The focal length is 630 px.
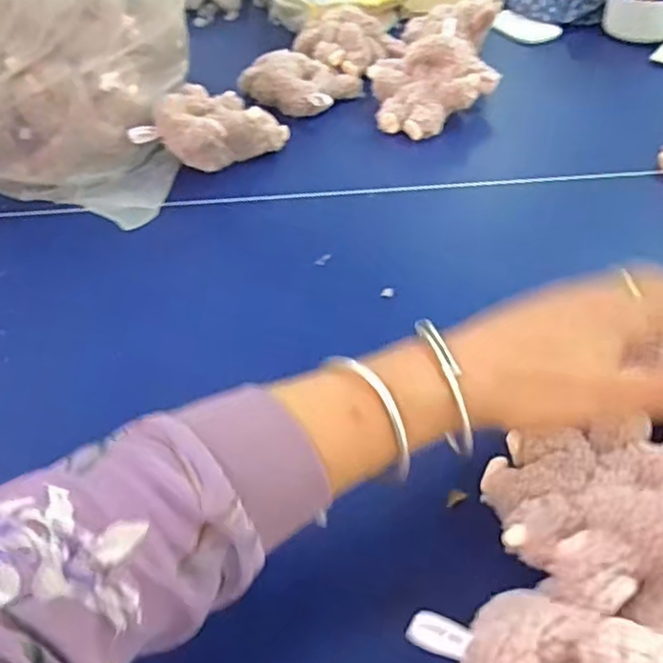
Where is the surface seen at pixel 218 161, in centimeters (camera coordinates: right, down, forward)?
(-11.3, -17.0, 63.2)

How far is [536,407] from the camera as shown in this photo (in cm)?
29.7

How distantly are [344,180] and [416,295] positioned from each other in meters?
0.143

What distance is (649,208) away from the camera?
59.7 centimetres

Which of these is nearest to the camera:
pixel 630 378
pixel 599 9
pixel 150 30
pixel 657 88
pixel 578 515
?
pixel 630 378

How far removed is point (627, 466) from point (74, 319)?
0.451 metres

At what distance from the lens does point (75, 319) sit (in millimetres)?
560

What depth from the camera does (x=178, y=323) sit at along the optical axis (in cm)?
61.1

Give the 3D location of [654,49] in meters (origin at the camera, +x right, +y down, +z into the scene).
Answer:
(0.380, -0.332, 0.745)

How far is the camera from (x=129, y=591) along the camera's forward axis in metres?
0.244

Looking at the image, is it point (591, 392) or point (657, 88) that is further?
point (657, 88)

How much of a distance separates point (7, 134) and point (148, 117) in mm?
130

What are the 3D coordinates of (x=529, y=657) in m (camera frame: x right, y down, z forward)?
(0.083, 0.137, 0.265)

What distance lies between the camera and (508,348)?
0.971 ft

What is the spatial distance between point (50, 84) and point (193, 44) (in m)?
0.368

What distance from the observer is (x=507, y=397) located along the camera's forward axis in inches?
11.73

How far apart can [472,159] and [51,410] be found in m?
0.467

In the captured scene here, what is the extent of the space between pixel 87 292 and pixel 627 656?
494 mm

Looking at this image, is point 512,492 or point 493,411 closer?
point 493,411

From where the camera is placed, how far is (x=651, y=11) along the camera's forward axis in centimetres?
73.2

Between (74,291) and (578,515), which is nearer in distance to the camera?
(578,515)

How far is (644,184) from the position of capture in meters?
0.593

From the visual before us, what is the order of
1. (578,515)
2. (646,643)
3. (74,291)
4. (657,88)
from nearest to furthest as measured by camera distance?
(646,643), (578,515), (74,291), (657,88)
